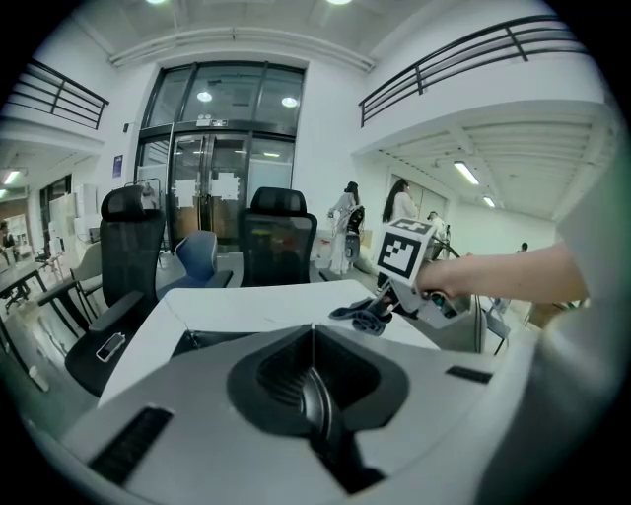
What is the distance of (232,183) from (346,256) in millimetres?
2597

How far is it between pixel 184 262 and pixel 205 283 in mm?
283

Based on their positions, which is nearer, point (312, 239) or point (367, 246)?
point (312, 239)

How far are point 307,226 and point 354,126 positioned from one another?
323.3cm

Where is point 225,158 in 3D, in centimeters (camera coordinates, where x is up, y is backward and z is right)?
(185.4, -238.4, -172.0)

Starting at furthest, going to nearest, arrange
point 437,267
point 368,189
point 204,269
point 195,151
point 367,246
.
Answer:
point 367,246, point 368,189, point 195,151, point 204,269, point 437,267

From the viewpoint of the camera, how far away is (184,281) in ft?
3.133

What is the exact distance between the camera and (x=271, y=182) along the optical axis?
9.343ft

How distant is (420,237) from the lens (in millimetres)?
159

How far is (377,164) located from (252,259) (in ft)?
11.778

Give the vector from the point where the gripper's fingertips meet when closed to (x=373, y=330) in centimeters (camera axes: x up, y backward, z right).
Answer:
(-9.6, -14.4, 10.7)

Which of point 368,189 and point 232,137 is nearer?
point 232,137

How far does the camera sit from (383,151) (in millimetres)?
2923

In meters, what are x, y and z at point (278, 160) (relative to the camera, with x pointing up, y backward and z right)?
(1.916, -2.754, -0.714)

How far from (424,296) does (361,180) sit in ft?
11.410

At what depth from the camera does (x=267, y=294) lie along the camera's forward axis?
45.1 centimetres

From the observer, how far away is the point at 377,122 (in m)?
2.024

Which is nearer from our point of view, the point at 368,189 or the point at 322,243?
the point at 322,243

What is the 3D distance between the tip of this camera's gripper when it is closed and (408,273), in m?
0.132

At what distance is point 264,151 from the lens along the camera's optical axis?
261.1 centimetres

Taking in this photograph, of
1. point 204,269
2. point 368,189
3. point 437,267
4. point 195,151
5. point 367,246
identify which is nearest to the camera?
point 437,267

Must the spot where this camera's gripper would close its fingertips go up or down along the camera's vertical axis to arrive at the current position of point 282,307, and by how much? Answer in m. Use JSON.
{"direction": "down", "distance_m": 0.101}

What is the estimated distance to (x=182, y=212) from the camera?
7.802 ft

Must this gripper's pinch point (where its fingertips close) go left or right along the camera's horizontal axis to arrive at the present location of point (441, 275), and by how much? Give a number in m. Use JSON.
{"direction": "right", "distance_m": 0.166}

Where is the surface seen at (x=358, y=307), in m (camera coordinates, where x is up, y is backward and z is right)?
(-0.116, -0.298, 0.096)

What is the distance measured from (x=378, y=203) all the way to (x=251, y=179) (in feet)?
9.550

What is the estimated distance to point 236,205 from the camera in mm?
2723
